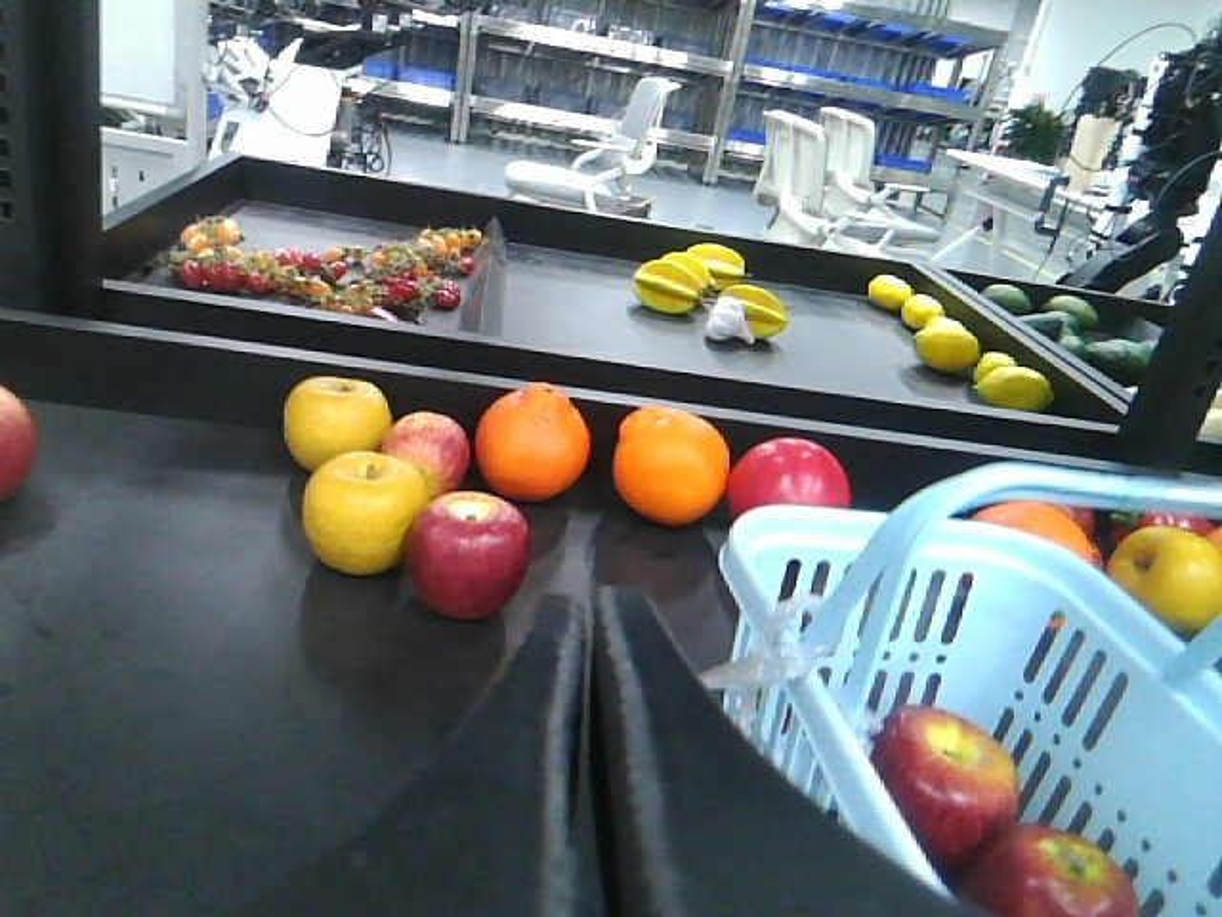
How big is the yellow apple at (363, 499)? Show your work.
Real span ≈ 7.9 cm
Endpoints: (332, 565), (385, 455)
Apparent span = sqrt((385 - 332)^2 + (565 - 455)^2) = 122 px
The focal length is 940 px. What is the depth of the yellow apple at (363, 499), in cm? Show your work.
Depth = focal length * real span / apparent span = 940 * 7.9 / 122 = 60.9 cm
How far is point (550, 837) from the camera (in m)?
0.067
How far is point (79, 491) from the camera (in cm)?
65.8
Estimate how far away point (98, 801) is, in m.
0.423
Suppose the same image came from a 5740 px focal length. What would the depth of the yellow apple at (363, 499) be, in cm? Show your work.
Depth = focal length * real span / apparent span = 5740 * 7.9 / 122 = 371.7 cm
